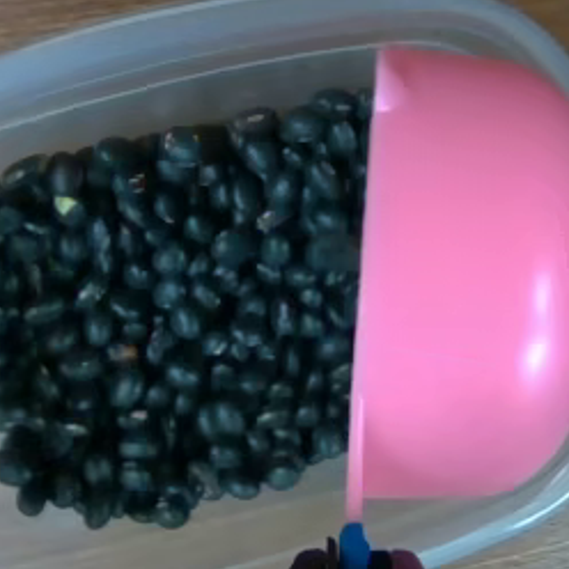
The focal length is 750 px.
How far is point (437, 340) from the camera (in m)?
0.096
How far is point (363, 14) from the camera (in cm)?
14.5
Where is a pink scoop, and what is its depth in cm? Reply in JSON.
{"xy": [482, 304], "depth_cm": 9.6}
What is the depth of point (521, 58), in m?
0.150
